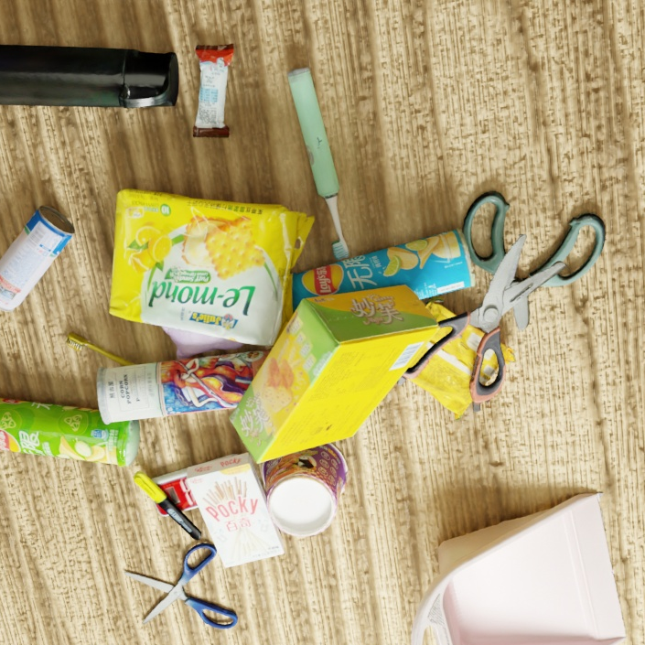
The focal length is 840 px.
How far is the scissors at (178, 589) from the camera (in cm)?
116.8
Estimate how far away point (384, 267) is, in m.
0.939
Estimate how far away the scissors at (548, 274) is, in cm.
96.4
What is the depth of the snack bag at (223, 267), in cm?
97.3
